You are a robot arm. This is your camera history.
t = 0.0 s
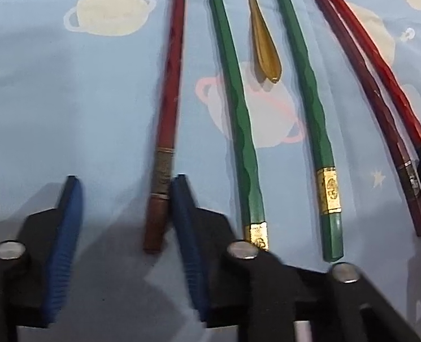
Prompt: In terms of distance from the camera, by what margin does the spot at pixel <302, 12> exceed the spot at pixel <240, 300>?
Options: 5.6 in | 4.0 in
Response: 4.0 in

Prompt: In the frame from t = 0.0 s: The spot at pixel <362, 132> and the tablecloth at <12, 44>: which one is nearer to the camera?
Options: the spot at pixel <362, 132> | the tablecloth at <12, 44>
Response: the tablecloth at <12, 44>

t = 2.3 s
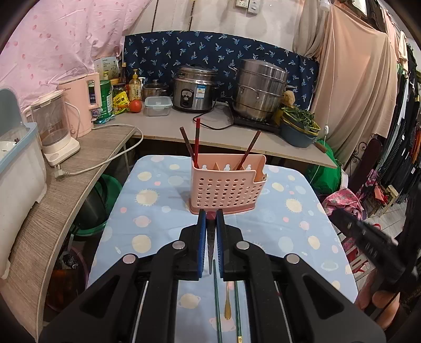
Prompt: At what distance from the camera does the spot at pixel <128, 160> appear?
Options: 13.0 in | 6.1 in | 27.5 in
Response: 27.5 in

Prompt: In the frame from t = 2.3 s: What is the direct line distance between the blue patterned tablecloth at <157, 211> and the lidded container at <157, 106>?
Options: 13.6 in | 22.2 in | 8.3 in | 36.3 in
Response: 22.2 in

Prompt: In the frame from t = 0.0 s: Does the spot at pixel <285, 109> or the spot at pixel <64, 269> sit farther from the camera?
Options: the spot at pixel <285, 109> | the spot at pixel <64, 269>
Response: the spot at pixel <285, 109>

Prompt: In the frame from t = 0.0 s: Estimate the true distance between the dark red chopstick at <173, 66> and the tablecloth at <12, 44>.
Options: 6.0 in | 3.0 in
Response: 3.0 in

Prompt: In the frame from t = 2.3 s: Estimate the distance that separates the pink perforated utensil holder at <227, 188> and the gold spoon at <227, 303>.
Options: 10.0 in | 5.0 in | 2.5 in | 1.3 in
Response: 10.0 in

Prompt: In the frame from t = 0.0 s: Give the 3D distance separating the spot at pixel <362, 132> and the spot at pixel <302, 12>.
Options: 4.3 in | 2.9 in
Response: 2.9 in

